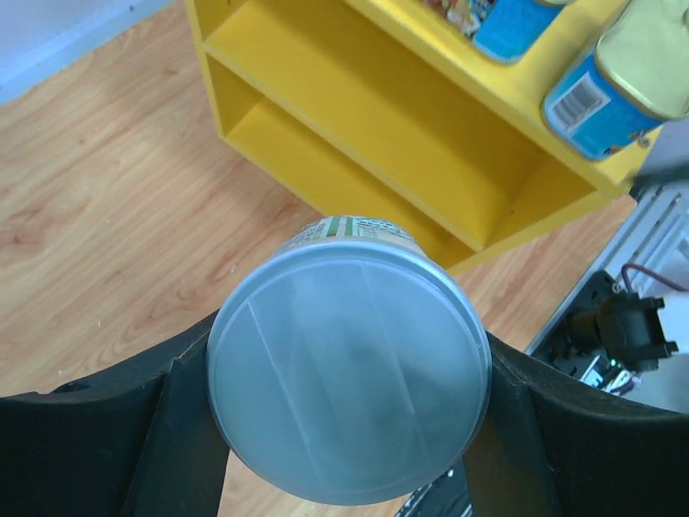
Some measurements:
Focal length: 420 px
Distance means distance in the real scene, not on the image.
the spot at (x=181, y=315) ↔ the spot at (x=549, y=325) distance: 49.5 cm.
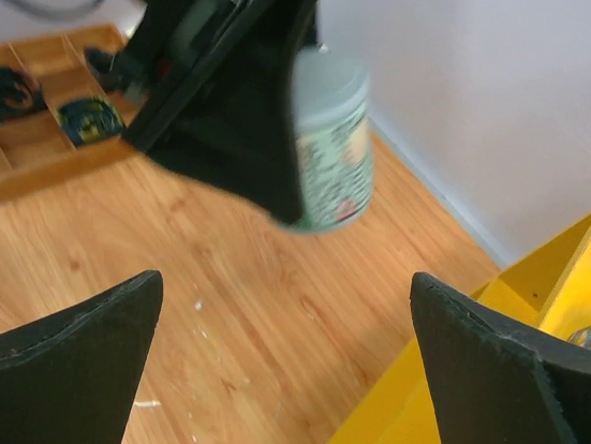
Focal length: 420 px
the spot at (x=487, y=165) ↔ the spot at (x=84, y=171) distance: 65.8 cm.
